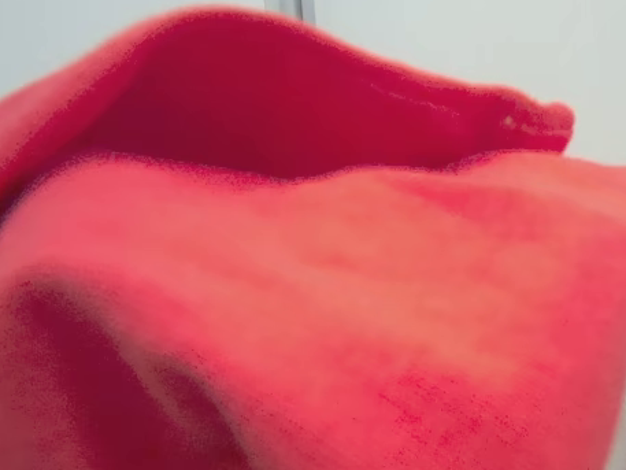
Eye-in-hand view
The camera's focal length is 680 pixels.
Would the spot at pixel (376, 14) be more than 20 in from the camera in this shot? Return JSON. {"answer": true}
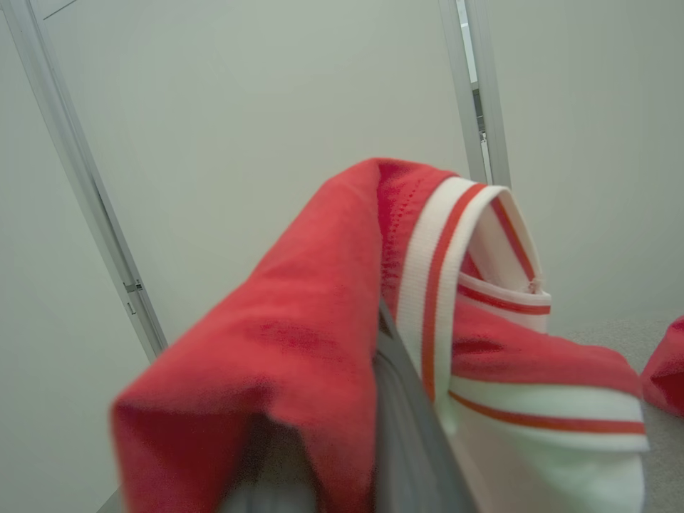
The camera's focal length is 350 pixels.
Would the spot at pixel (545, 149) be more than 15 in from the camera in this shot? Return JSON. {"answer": true}
